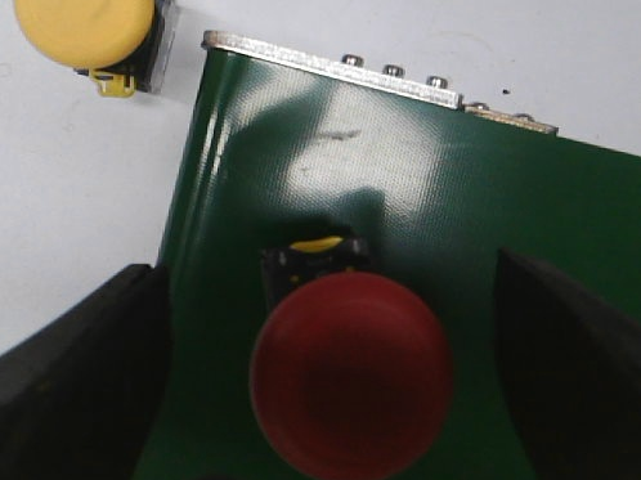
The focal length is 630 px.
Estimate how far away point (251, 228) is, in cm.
19.0
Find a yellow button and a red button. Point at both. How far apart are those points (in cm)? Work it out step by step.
Yellow button: pixel (85, 1), depth ≈ 18.2 cm
Red button: pixel (350, 371), depth ≈ 12.2 cm
Offset across the image ≈ 11.3 cm
Depth offset = 18.2 − 12.2 = 6.0 cm
Total distance = √(offset across the image² + depth offset²) = √(11.3² + 6.0²) = 12.8 cm
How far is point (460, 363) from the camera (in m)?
0.198
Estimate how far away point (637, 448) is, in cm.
7.1
